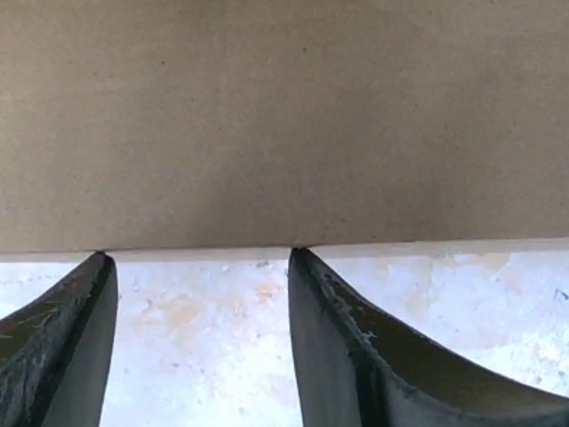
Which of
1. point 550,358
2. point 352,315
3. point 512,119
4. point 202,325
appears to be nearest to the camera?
point 352,315

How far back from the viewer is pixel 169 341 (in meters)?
0.334

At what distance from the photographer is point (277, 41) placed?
0.429 feet

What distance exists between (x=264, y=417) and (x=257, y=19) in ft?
0.797

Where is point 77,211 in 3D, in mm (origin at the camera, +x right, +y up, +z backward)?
(-47, 0, -137)

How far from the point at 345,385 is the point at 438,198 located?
0.053 m

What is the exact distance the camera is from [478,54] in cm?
12.8

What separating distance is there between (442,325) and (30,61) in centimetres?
23.8

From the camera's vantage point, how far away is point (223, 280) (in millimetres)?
330

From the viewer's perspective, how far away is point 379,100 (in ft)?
0.428

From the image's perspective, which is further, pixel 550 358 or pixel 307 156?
pixel 550 358

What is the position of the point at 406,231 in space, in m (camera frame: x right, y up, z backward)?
(0.025, -0.004, -0.132)

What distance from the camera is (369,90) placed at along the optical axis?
0.428ft

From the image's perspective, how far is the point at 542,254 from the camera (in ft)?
1.001

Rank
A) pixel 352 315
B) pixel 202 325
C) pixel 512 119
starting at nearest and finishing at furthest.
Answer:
pixel 352 315, pixel 512 119, pixel 202 325

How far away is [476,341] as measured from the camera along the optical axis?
1.015 feet

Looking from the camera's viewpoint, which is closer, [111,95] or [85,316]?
[85,316]

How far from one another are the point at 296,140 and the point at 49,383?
2.79 inches

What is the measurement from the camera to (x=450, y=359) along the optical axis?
0.090 meters

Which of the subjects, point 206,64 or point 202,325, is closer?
point 206,64

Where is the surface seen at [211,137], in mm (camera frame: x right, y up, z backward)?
(-16, 16, -134)

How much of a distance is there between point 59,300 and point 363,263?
227 mm
